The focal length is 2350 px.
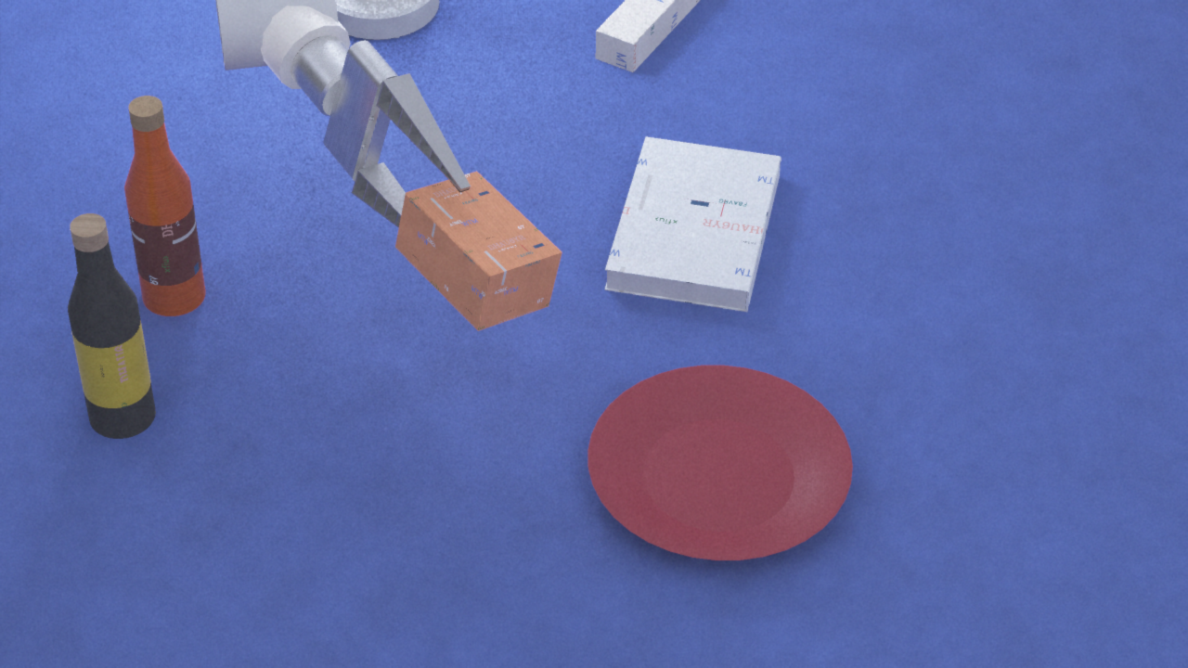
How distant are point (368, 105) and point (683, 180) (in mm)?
371

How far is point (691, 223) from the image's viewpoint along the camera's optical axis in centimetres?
229.4

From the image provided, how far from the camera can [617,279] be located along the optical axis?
7.394ft

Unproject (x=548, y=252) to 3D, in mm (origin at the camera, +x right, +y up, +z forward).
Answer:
(-39, 70, 2037)

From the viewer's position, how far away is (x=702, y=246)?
89.38 inches

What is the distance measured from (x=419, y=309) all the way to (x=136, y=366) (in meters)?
0.30

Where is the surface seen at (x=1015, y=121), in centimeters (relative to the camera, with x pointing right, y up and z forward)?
(44.1, 22.3, 245.7)

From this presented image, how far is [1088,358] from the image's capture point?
2.21 meters

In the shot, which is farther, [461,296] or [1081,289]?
[1081,289]

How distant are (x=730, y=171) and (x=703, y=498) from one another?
0.42 m

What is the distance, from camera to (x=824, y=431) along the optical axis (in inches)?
82.98

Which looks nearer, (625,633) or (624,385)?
(625,633)

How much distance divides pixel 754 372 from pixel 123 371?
56.6cm

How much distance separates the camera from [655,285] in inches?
88.52

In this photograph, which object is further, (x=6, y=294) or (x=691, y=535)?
(x=6, y=294)

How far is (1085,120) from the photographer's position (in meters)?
2.46

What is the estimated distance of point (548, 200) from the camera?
2.36m
